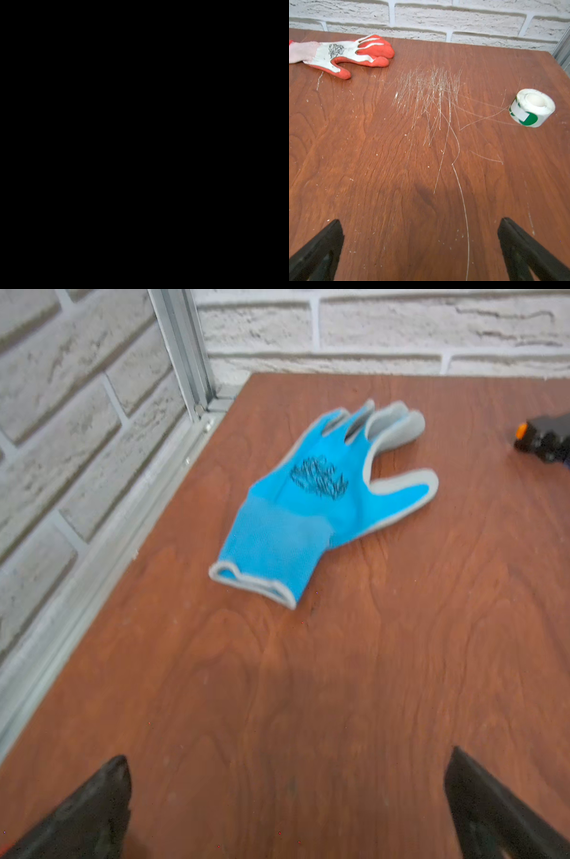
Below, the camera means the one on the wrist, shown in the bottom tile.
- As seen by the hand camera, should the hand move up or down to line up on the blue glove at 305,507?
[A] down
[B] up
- B
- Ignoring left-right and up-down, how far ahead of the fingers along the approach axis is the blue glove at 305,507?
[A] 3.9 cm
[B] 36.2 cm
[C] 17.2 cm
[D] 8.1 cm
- C
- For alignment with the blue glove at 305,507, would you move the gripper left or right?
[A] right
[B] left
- A
